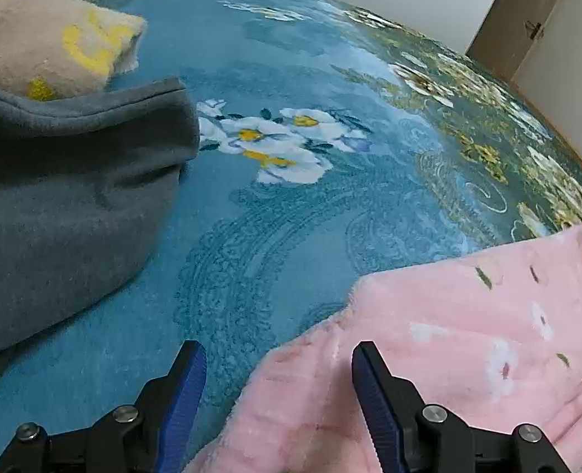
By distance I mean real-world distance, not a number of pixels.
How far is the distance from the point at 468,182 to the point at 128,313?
394 mm

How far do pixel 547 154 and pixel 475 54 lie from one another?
9.693 feet

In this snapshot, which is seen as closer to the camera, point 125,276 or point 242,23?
point 125,276

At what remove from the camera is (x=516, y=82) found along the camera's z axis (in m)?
2.33

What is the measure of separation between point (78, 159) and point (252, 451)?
0.17 meters

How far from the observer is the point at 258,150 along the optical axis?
30.0 cm

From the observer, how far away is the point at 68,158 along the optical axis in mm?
159

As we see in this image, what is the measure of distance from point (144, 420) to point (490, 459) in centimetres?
8.6

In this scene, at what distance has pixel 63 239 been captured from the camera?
0.14m

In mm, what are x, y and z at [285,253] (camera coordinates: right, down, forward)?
(-4, 12, 227)

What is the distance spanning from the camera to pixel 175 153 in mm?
221

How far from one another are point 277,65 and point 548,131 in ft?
3.43

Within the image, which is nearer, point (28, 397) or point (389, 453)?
point (389, 453)

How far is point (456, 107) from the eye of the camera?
1.899 feet

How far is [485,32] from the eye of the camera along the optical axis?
2.59 m

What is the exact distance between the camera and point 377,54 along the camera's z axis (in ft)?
2.14

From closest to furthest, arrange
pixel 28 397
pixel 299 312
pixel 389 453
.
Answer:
1. pixel 389 453
2. pixel 28 397
3. pixel 299 312

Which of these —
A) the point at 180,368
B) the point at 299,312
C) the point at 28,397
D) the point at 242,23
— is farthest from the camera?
the point at 242,23

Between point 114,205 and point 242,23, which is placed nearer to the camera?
point 114,205

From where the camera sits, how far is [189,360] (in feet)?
0.32

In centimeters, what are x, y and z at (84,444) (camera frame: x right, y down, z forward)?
(-5.0, 4.9, 6.0)

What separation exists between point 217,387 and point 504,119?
87.9 cm

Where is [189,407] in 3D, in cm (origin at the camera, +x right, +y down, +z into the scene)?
(-3.0, 5.1, 8.9)
